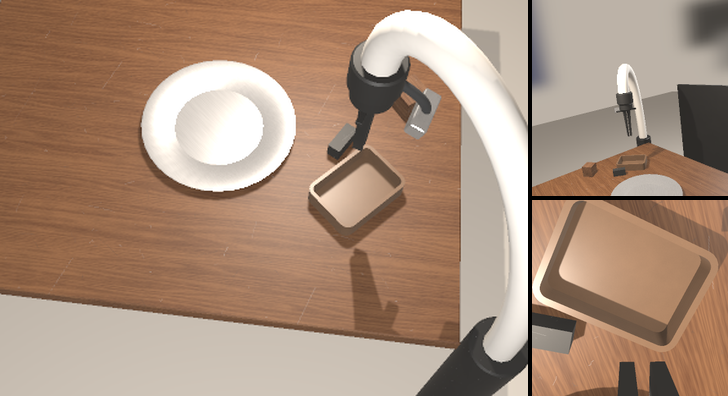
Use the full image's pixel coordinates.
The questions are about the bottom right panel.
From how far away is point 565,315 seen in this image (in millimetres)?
266

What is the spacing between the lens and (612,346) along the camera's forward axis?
27.8 cm

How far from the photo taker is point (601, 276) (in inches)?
9.93

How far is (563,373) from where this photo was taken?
0.934 ft

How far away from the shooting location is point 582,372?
0.285 metres

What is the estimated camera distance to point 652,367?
108mm

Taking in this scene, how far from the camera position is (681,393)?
0.298m

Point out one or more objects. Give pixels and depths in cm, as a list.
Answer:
- block [542,331]: 24.1 cm
- tray [622,273]: 25.2 cm

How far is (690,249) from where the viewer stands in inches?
8.68
